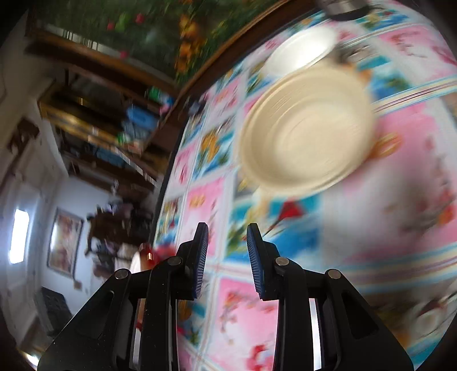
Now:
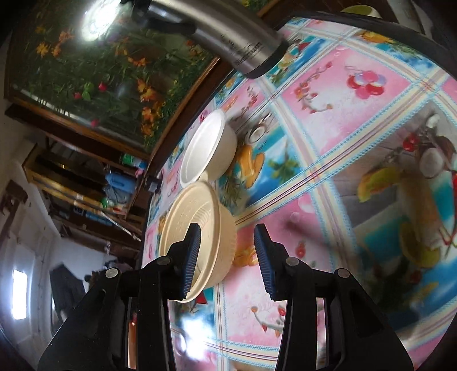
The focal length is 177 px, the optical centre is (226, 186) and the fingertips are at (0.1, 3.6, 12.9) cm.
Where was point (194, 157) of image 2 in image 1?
[286, 56]
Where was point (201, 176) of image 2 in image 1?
[310, 66]
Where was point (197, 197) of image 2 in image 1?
[300, 88]
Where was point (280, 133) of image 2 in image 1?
[384, 60]
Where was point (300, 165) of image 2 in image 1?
[411, 83]
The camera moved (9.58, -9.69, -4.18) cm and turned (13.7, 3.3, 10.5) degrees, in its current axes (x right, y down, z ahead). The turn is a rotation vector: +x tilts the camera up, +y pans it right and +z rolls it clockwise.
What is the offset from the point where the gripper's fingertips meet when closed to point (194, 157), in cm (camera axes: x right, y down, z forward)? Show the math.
Same point in image 1: (286, 56)
Lens distortion: too large to triangulate
Depth ≈ 30.4 cm
Right of the camera ≈ -5.7 cm
Down from the camera ≈ -5.1 cm
Offset = (right, down, depth) - fingertips = (-5.7, -5.1, 30.4) - (0.1, 3.6, 12.9) = (-5.8, -8.7, 17.5) cm
Is that point where the fingertips would close? no
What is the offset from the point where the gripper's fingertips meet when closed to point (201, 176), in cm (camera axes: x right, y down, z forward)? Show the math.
Same point in image 1: (310, 66)
Lens distortion: too large to triangulate
Depth ≈ 21.0 cm
Right of the camera = (x - centre x) · depth / focal length = (201 - 226) · 21.0 / 177 = -3.0 cm
Down from the camera = (y - centre y) · depth / focal length = (176 - 186) · 21.0 / 177 = -1.2 cm
Offset = (right, down, depth) - fingertips = (-3.0, -1.2, 21.0) - (0.1, 3.6, 12.9) = (-3.1, -4.8, 8.1) cm
Is that point where the fingertips would close? no
